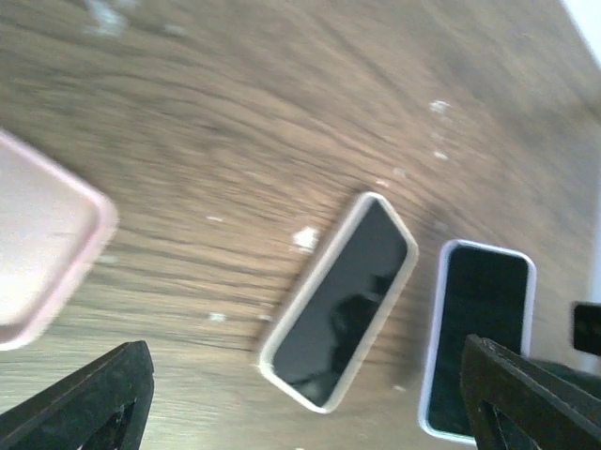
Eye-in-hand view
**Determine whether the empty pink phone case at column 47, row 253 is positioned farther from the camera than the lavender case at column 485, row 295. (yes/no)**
No

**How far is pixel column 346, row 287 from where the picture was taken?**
25.9 cm

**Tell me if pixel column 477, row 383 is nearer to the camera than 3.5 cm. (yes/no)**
No

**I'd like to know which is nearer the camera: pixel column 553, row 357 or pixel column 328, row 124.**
Pixel column 328, row 124

